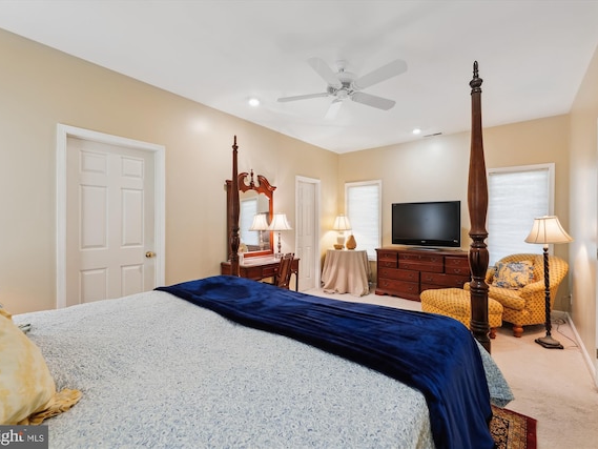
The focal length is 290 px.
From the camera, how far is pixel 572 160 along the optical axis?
3392 millimetres

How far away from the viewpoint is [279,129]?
456cm

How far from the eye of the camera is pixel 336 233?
597 centimetres

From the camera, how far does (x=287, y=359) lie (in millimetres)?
1132

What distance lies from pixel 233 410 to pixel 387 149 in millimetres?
5275

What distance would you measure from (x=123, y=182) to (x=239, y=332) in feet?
7.83

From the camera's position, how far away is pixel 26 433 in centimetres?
72

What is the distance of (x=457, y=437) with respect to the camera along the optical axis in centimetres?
97

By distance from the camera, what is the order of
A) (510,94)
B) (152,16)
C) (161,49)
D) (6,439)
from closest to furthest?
(6,439) → (152,16) → (161,49) → (510,94)

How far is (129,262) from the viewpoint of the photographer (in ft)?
10.2

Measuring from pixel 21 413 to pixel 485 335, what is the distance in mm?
2027

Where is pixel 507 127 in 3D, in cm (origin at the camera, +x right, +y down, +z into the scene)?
(306, -142, 418)

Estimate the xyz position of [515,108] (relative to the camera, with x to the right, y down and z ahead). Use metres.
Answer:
(2.76, -1.47, 3.61)

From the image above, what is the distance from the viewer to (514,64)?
2.64 meters

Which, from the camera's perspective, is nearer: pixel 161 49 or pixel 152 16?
pixel 152 16

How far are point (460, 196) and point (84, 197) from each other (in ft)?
16.1

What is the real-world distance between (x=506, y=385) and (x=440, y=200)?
3678mm

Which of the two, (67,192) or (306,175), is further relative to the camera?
(306,175)

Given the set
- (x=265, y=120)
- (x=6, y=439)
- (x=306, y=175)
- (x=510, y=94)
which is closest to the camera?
(x=6, y=439)

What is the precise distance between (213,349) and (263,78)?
2.64 metres

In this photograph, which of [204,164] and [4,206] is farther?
[204,164]

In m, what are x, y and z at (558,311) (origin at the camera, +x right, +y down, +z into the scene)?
(3.42, 1.15, 3.72)

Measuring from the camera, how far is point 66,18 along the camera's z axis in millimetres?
2218
